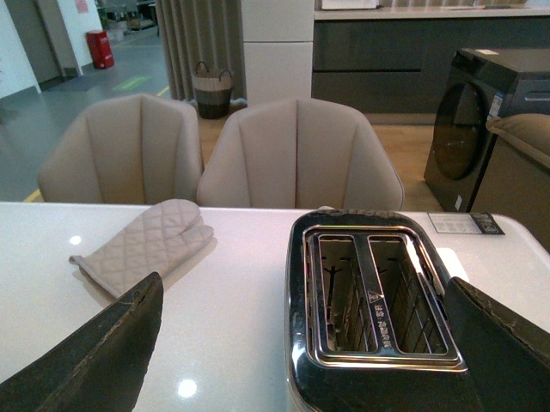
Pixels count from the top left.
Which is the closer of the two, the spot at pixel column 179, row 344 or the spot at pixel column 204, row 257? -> The spot at pixel column 179, row 344, it seems.
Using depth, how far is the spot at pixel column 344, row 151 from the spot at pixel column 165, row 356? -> Somewhere around 63.0 cm.
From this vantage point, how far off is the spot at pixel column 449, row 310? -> The spot at pixel column 449, row 310 sits about 9.9 cm away.
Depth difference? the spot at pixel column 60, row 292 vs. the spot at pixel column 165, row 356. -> 9.4 cm more distance.
